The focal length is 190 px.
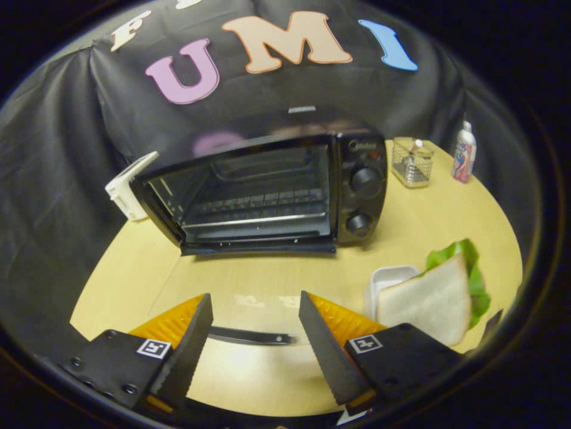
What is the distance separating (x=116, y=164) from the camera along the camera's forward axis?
64.6 centimetres

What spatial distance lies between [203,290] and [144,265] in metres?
0.18

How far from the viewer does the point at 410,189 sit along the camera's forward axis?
40.0 cm

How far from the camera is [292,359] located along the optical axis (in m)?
0.17

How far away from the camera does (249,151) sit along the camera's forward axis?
18.8 centimetres

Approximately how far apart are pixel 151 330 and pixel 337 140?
230 mm

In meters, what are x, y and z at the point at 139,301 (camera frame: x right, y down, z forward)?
(-0.262, 0.183, 0.248)

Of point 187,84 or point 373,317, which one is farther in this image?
point 187,84

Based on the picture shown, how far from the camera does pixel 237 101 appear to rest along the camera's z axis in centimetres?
55.6

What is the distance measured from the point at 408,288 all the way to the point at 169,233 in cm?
36.1

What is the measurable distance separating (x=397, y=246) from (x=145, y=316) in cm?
45.1

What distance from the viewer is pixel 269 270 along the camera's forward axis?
0.950ft

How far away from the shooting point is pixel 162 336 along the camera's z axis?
0.07 meters

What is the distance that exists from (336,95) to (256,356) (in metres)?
0.77

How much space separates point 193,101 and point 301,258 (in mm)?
705

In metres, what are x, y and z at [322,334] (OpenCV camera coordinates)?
(0.024, 0.075, 0.087)

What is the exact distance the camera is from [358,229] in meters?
0.25

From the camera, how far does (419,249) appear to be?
0.894 feet

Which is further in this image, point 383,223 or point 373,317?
point 383,223

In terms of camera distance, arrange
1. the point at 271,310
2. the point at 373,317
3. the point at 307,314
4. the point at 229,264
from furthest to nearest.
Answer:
the point at 229,264, the point at 271,310, the point at 373,317, the point at 307,314

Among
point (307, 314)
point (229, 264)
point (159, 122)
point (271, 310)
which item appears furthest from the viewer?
point (159, 122)

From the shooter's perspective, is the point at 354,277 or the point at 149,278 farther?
the point at 149,278

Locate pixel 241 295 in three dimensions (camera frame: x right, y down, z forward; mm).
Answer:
(-61, 135, 257)
